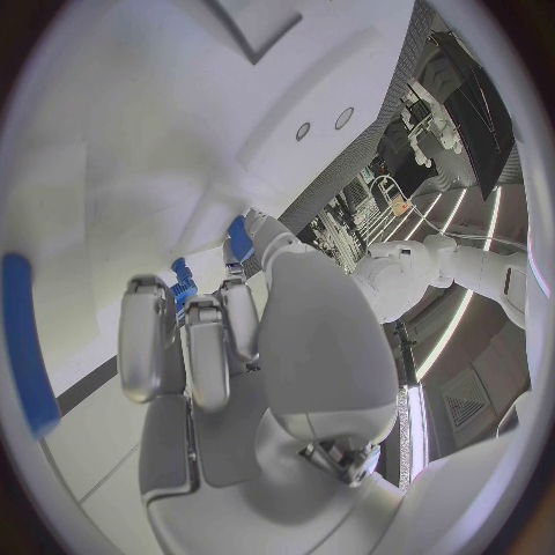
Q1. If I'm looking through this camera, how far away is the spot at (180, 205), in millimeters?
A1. 77

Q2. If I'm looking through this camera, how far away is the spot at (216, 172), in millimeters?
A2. 78

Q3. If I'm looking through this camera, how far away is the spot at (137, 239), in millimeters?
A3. 67

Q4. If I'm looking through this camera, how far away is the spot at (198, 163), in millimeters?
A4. 63

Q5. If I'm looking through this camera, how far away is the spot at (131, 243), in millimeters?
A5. 64

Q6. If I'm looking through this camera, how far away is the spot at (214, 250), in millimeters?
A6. 164

